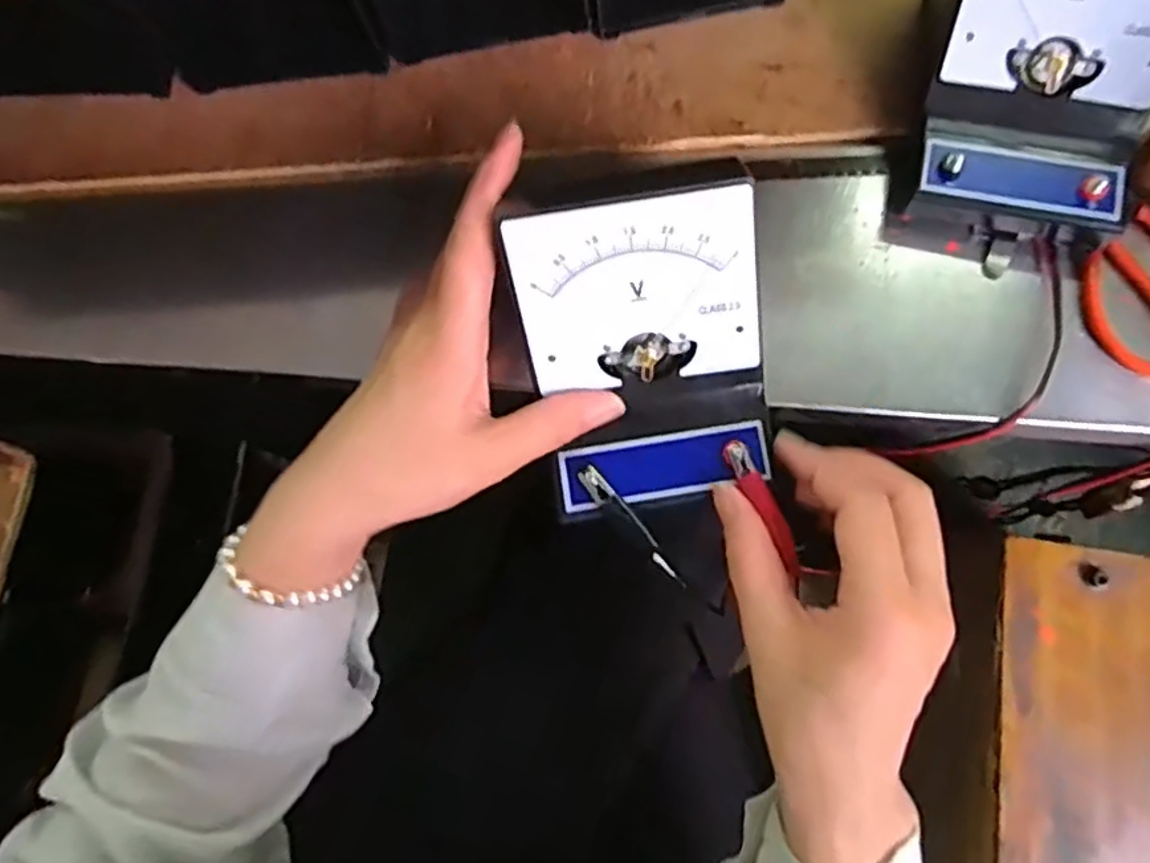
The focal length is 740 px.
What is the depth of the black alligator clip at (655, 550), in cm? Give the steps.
Opposite edges: (582, 468), (717, 614)
Actual span ~ 8.1 cm
Span in pixels = sqrt((717 - 582)**2 + (614 - 468)**2) = 199 px
Depth = focal length * actual span / span in pixels = 740 * 8.1 / 199 = 30.1 cm
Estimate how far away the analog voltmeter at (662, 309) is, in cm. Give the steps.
Opposite edges: (620, 196), (675, 502)
Actual span ~ 12.1 cm
Span in pixels = sqrt((675 - 620)**2 + (502 - 196)**2) = 311 px
Depth = focal length * actual span / span in pixels = 740 * 12.1 / 311 = 28.8 cm
